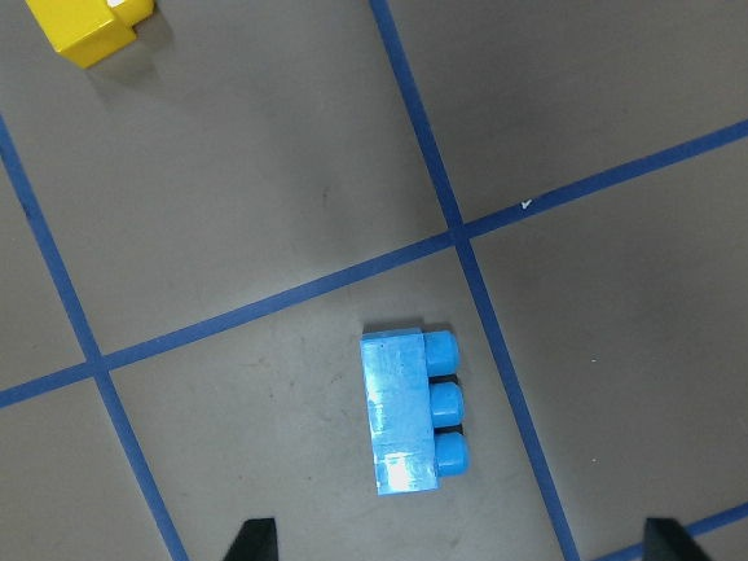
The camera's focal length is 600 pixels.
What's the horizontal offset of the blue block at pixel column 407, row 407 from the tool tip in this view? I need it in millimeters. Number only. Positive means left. +20
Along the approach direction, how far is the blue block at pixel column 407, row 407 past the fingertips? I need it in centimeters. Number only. 19.1
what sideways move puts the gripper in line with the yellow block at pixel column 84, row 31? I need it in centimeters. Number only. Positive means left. +19.6
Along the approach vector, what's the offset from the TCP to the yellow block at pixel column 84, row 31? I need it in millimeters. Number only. 188
